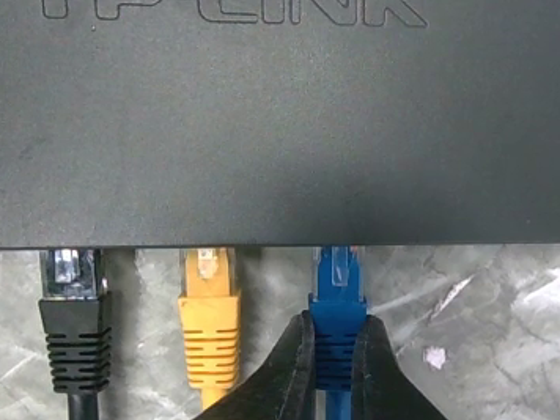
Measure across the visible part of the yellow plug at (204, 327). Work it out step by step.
Physical span: about 1.2 cm
Edge pixels: (183, 330), (239, 324)
Span in pixels = sqrt((239 - 183)^2 + (330 - 324)^2) = 56 px
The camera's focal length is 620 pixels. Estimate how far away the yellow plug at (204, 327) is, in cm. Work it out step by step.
Depth = focal length * physical span / span in pixels = 620 * 1.2 / 56 = 13.3 cm
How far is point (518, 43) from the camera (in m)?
0.13
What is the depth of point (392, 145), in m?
0.12
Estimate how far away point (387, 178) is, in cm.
12.6
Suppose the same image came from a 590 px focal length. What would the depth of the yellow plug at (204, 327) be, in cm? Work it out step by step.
Depth = focal length * physical span / span in pixels = 590 * 1.2 / 56 = 12.6 cm
